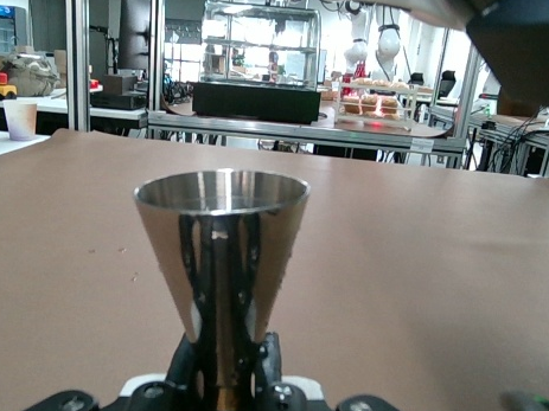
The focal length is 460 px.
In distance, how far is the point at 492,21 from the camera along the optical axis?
185 mm

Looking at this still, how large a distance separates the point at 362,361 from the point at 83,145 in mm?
849

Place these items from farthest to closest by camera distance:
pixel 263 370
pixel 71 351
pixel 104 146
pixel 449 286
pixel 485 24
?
pixel 104 146 > pixel 449 286 > pixel 71 351 > pixel 485 24 > pixel 263 370

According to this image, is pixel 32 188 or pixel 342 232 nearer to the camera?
pixel 342 232

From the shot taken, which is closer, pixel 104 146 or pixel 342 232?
pixel 342 232

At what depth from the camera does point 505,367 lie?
0.357 m

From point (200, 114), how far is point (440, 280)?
1384mm

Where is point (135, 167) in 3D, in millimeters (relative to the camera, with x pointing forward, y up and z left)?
(844, 71, 258)

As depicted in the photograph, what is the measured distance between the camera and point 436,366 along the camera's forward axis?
349 millimetres

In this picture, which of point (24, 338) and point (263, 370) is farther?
point (24, 338)

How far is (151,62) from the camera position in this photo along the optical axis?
168.8cm

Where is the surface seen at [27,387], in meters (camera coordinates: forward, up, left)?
(0.280, -0.114, 0.154)

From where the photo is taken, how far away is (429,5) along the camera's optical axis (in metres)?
0.222

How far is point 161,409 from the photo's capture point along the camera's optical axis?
0.115 meters

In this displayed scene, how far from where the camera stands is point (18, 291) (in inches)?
15.31

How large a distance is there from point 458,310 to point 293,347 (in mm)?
180

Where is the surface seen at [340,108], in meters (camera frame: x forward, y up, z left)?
(1.992, 0.420, -0.285)

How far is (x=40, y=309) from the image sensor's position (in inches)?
14.42

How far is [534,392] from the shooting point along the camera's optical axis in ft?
1.089

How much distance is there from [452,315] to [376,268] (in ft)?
0.347

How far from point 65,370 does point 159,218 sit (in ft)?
0.810

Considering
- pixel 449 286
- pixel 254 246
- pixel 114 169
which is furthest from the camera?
pixel 114 169

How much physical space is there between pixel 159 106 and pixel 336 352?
1552mm
